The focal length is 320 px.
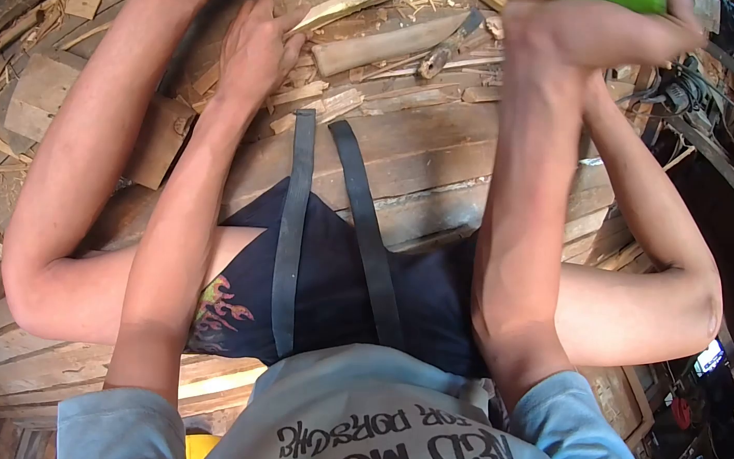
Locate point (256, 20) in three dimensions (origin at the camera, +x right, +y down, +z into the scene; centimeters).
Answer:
(-10.1, -21.2, 25.5)

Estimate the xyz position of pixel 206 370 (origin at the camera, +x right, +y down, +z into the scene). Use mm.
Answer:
(-325, 283, 547)

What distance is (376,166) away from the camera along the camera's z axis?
0.363 meters

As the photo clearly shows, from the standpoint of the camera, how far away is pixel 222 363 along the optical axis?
549 mm

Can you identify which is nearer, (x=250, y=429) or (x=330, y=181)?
(x=250, y=429)

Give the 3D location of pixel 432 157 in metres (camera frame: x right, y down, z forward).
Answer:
(0.080, -0.088, 0.378)

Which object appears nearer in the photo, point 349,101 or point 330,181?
point 330,181

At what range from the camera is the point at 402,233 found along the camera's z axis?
0.457 meters

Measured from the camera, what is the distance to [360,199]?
33.9 centimetres

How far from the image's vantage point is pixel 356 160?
0.353m

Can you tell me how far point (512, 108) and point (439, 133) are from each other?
0.233 meters

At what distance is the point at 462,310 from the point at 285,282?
191 millimetres

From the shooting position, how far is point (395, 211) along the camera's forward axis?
1.387ft

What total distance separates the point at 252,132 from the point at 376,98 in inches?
7.04

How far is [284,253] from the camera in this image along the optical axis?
0.313 meters

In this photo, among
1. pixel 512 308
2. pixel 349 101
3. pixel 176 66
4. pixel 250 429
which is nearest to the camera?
pixel 250 429

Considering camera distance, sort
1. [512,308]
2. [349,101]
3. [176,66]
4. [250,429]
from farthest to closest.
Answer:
[349,101] > [176,66] > [512,308] > [250,429]

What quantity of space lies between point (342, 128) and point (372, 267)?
0.591 ft

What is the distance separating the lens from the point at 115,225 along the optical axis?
309mm

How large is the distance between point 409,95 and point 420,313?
0.303m

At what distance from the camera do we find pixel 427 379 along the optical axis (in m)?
0.286

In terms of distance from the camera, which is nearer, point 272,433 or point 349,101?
point 272,433

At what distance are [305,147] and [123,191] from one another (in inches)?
10.83
